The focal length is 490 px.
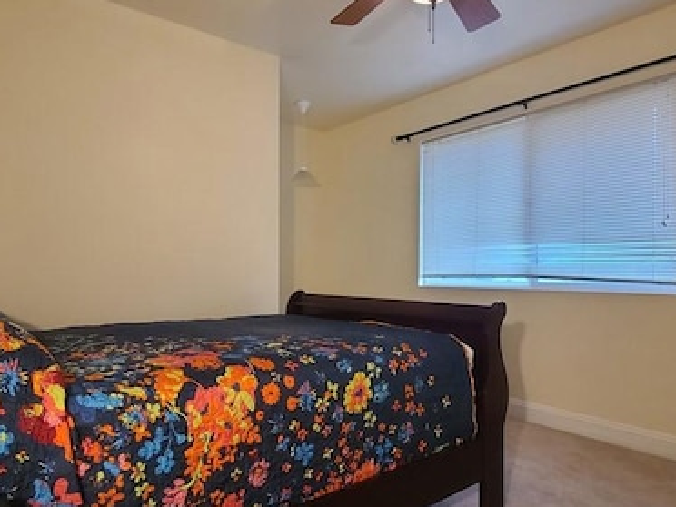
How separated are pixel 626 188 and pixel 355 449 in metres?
2.27

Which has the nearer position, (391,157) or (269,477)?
(269,477)

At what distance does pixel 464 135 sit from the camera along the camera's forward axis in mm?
3677

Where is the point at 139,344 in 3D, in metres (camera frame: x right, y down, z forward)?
(-0.70, 0.32, 1.66)

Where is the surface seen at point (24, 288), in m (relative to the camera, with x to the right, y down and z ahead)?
(-1.53, 0.17, 2.31)

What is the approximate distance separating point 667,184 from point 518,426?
1.62m

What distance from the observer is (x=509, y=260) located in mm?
3370

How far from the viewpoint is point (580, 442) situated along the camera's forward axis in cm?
279

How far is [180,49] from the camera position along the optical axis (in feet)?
9.33

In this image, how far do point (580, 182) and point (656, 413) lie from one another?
133 centimetres

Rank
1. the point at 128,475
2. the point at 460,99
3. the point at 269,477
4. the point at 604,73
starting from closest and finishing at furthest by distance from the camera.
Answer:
the point at 128,475
the point at 269,477
the point at 604,73
the point at 460,99

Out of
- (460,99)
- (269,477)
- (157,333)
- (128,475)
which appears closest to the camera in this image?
(128,475)

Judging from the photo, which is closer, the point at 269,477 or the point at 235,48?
the point at 269,477

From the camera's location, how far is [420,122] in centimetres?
395

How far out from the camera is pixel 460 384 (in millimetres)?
1777

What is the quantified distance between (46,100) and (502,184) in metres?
2.79

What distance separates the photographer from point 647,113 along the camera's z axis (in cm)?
275

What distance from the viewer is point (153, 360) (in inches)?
51.9

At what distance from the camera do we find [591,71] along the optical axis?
2962 mm

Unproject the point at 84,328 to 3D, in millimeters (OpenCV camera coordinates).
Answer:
(-1172, 345, 2191)

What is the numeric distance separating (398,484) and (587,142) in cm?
235

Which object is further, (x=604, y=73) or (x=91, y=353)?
(x=604, y=73)

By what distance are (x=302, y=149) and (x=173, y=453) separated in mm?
3967
